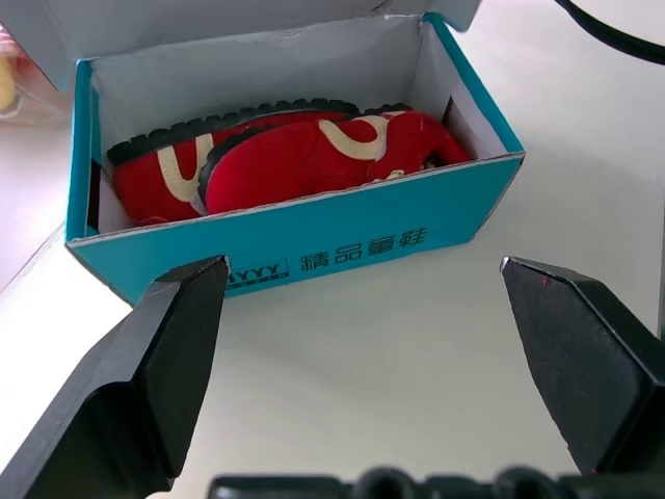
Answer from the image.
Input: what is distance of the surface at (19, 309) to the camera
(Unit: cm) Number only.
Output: 24.8
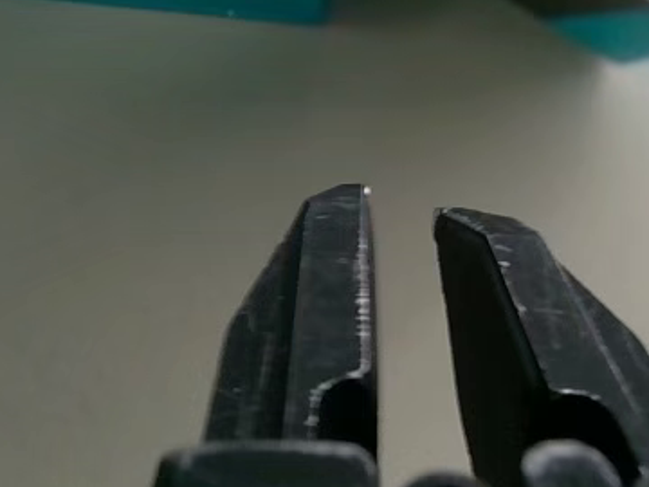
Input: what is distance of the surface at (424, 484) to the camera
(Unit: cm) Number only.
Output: 6.1
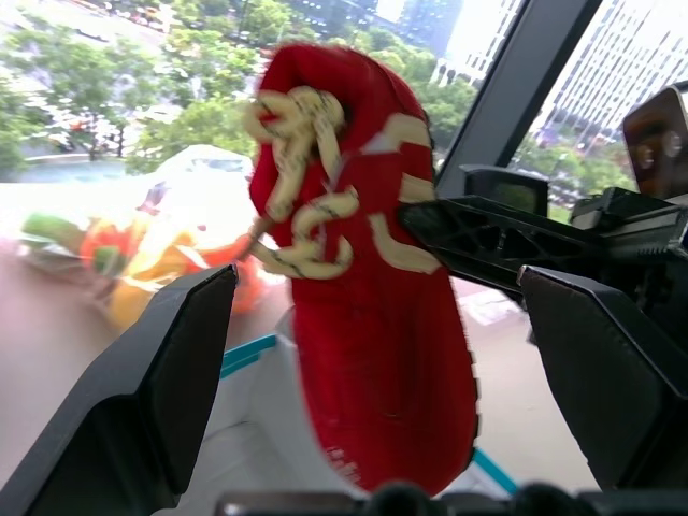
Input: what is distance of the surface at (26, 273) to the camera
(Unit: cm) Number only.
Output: 36.6
